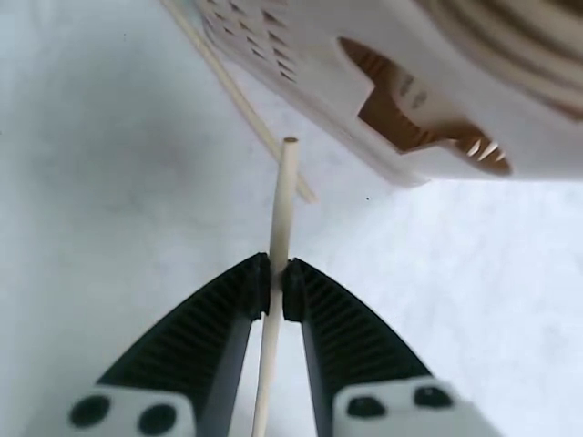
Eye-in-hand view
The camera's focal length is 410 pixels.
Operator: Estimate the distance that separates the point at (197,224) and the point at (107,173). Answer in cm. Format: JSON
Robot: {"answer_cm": 5.4}
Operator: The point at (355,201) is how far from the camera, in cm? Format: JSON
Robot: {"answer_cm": 21.5}
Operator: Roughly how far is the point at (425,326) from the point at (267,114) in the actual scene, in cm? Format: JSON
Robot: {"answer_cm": 14.0}
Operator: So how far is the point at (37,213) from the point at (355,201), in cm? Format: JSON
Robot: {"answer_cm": 16.9}
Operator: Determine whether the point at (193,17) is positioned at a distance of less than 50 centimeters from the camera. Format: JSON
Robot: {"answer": true}
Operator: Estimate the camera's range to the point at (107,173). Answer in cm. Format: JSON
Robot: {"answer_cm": 21.8}
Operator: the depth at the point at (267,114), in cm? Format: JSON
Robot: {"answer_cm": 21.4}
